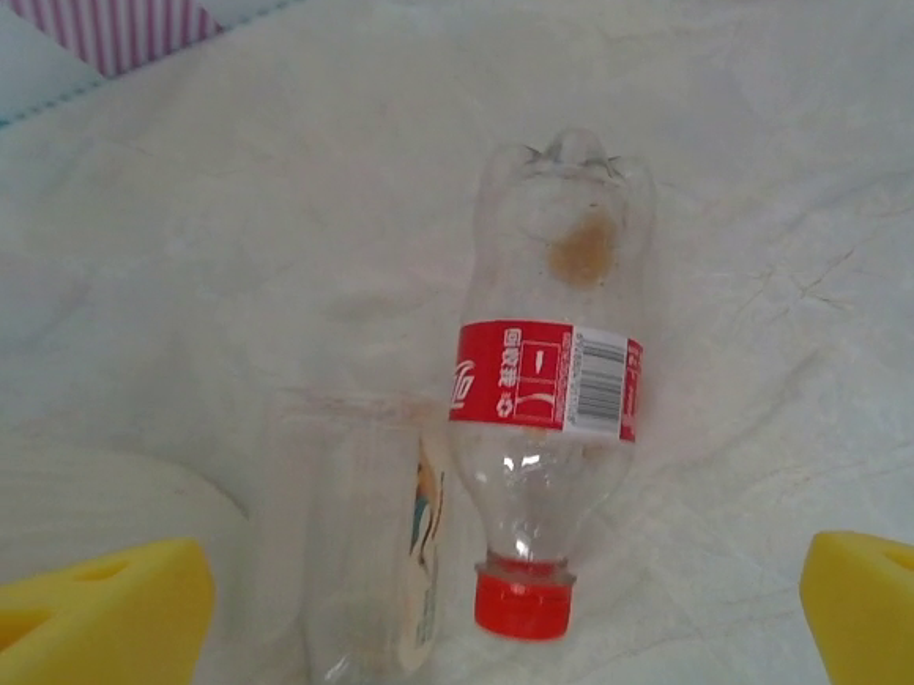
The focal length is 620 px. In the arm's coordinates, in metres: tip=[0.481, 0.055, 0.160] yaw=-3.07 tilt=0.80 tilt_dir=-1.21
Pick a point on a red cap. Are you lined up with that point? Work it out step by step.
Red cap: at (525, 603)
Where the gripper would land, going straight down: (613, 542)
Offset right in the image ~ -0.022 m
Offset up in the image ~ -0.017 m
Image right, in the arm's axes = (cos(yaw), sin(yaw)) = (cos(-3.07), sin(-3.07)) = (-0.997, -0.072)
Image up, in the arm's axes = (-sin(yaw), cos(yaw)) = (0.072, -0.997)
Move = offset right * image right + offset up * image up = -0.022 * (-0.997, -0.072) + (-0.017) * (0.072, -0.997) = (0.021, 0.019) m
New position = tip + move = (0.481, 0.055) + (0.021, 0.019) = (0.502, 0.074) m
Distance to move = sqrt(0.021**2 + 0.019**2) = 0.028 m
Lined up (within 0.02 m)? 0.028 >= 0.02, so no
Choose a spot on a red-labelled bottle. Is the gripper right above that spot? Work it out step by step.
Red-labelled bottle: at (546, 427)
Where the gripper would land, going straight down: (613, 542)
Offset right in the image ~ -0.011 m
Offset up in the image ~ 0.033 m
Image right, in the arm's axes = (cos(yaw), sin(yaw)) = (cos(-3.07), sin(-3.07)) = (-0.997, -0.072)
Image up, in the arm's axes = (-sin(yaw), cos(yaw)) = (0.072, -0.997)
Move = offset right * image right + offset up * image up = -0.011 * (-0.997, -0.072) + 0.033 * (0.072, -0.997) = (0.013, -0.032) m
New position = tip + move = (0.481, 0.055) + (0.013, -0.032) = (0.494, 0.023) m
Distance to move = sqrt(0.013**2 + (-0.032)**2) = 0.035 m
Lined up (within 0.02 m)? 0.035 >= 0.02, so no
